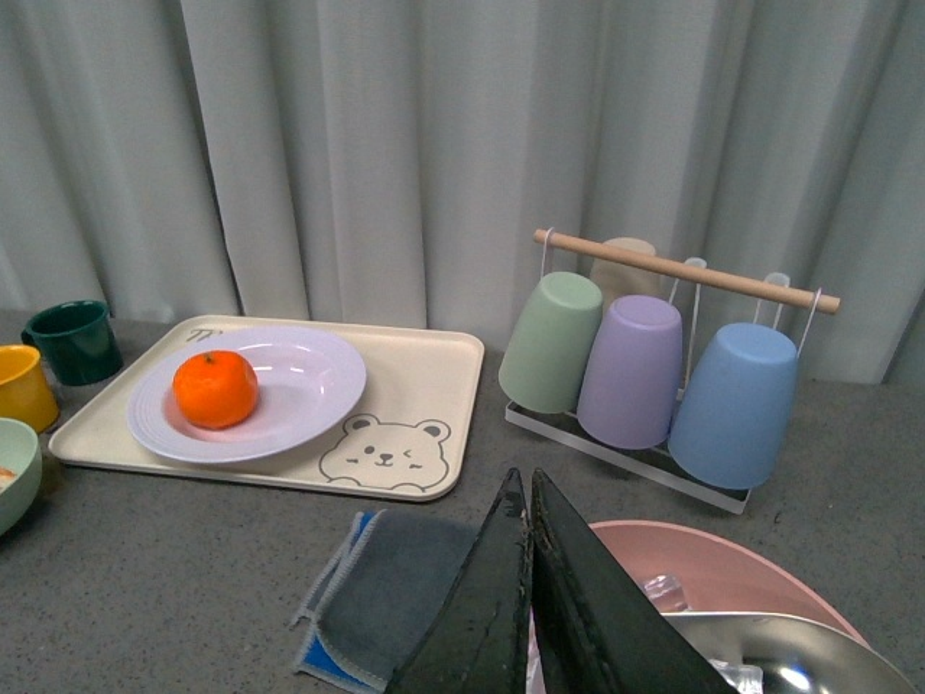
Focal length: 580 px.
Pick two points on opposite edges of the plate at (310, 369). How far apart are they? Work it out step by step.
Real size ≈ 22.0 cm
Edges: (129, 423), (363, 365)
Size in the image = √((363 - 129)² + (423 - 365)²) = 241 px
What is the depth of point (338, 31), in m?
0.512
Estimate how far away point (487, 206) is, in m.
0.606
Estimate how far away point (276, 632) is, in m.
0.378
